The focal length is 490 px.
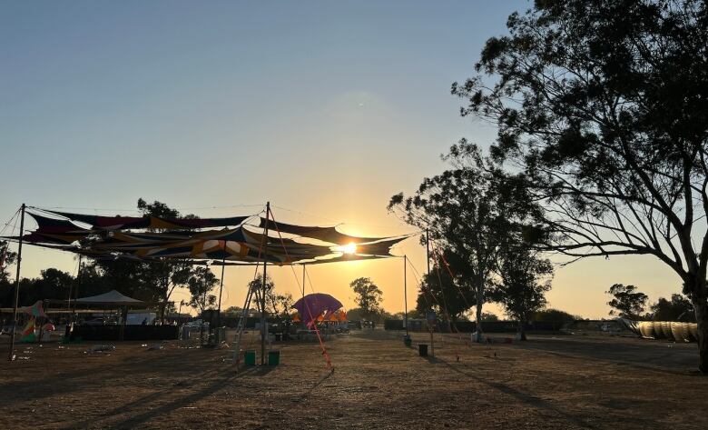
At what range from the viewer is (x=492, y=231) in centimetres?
2372

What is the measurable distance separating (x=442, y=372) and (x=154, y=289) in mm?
40190

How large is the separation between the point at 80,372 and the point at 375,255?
40.2 ft

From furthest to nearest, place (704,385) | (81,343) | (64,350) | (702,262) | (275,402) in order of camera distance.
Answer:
1. (81,343)
2. (64,350)
3. (702,262)
4. (704,385)
5. (275,402)

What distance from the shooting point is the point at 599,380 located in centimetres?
1353

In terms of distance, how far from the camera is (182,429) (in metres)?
7.52

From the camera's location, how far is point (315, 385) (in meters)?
12.4

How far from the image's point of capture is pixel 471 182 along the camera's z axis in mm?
35219

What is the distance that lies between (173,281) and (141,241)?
30.2 metres

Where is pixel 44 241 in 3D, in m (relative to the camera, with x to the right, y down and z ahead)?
(-13.15, 1.12, 20.78)

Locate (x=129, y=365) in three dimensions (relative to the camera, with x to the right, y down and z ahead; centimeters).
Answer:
(-797, 531, 1738)

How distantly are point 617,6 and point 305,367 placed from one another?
568 inches

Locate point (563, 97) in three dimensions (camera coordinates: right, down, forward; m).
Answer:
(6.79, -3.80, 15.91)

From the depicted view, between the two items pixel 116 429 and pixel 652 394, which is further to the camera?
pixel 652 394

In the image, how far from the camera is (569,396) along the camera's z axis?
35.0 feet

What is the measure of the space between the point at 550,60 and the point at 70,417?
16.4m

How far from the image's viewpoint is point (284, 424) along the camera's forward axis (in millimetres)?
7953

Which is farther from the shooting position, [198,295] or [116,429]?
[198,295]

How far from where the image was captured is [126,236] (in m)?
19.9

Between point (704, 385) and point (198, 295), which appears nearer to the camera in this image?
point (704, 385)

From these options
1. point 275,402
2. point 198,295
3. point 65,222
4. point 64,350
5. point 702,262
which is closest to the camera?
point 275,402

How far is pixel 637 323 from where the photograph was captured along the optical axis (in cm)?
4859

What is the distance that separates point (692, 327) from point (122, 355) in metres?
37.8
